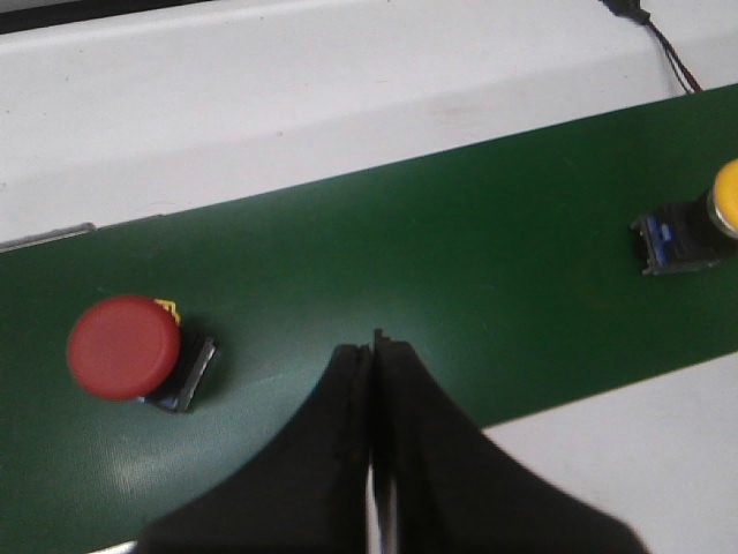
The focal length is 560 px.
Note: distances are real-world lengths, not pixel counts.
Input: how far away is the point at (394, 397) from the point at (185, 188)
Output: 31 cm
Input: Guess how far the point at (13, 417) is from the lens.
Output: 26 cm
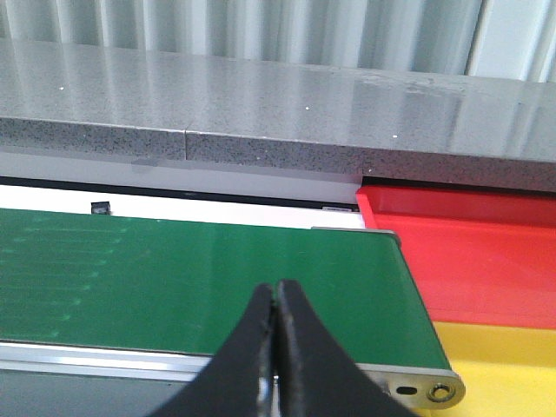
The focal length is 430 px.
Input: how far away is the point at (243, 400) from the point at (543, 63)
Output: 110 cm
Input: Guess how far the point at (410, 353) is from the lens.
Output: 25 cm
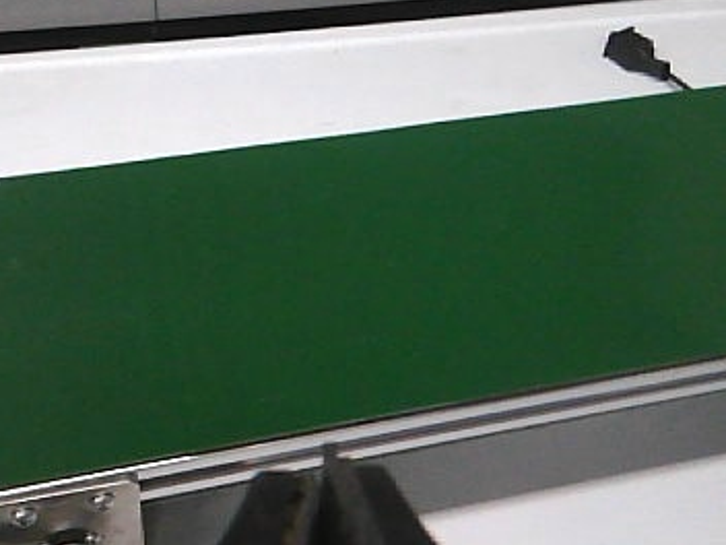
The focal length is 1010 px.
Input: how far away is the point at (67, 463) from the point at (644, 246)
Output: 24 cm
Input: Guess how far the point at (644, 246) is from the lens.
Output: 41 cm
